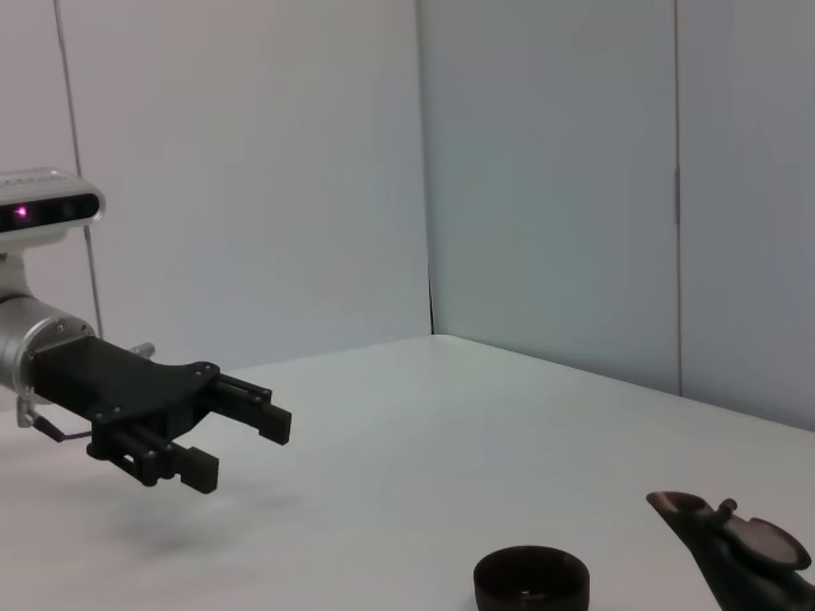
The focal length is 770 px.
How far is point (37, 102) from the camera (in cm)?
72.6
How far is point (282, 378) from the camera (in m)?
0.824
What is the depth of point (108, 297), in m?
0.787
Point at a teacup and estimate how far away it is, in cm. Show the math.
Location: (530, 579)
Edge pixels: (474, 578), (588, 578)
Apparent size = 588 - 474 = 114 px
True size ≈ 5.3 cm
Depth = focal length × true size / apparent size = 770 × 5.3 / 114 = 35.8 cm
